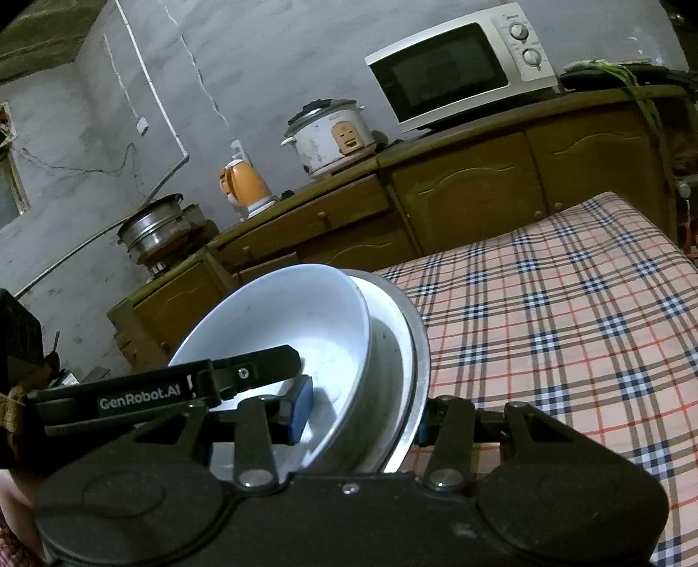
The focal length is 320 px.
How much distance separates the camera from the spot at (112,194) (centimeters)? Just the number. 181.8
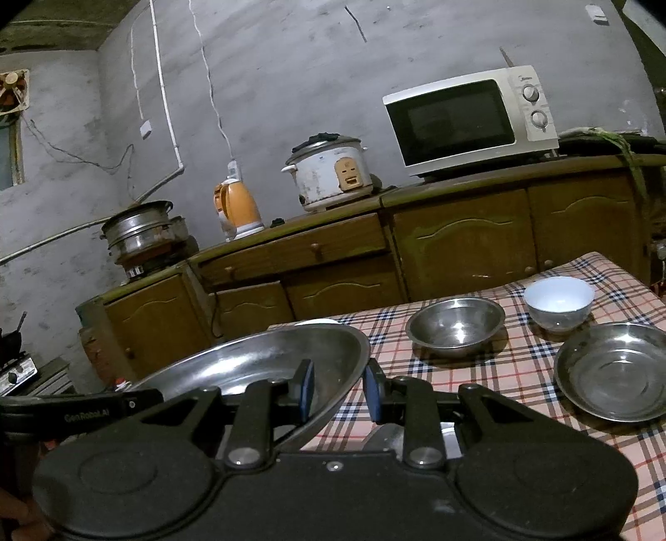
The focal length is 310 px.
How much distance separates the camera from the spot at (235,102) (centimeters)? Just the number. 131.7
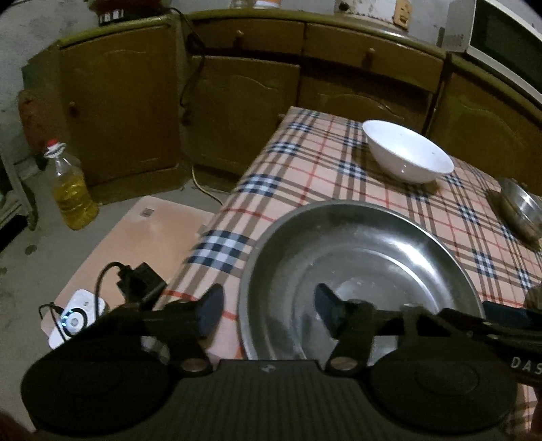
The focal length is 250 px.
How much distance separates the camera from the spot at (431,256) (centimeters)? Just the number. 21.2
